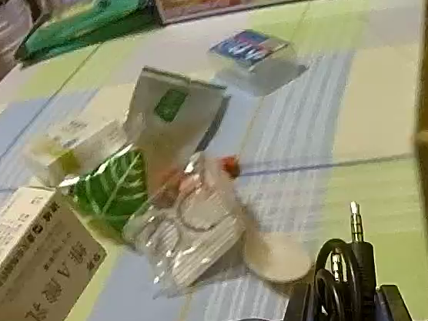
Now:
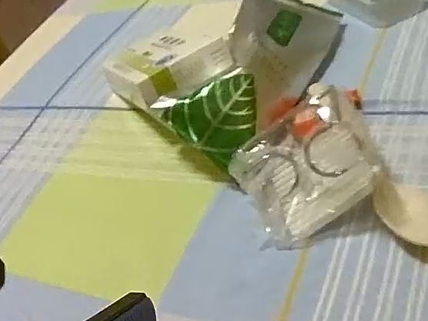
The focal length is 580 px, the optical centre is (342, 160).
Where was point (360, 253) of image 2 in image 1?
[233, 294]
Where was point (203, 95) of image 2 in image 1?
[101, 171]
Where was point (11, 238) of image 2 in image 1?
out of view
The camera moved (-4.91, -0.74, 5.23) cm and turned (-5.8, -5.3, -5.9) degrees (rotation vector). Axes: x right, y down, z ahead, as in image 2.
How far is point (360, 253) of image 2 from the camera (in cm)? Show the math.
Match in image 1: (233, 294)
Lens distortion: too large to triangulate
Depth ≈ 29.8 cm
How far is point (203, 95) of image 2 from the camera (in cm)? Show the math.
Match in image 1: (101, 171)
Lens distortion: too large to triangulate
Depth ≈ 35.9 cm
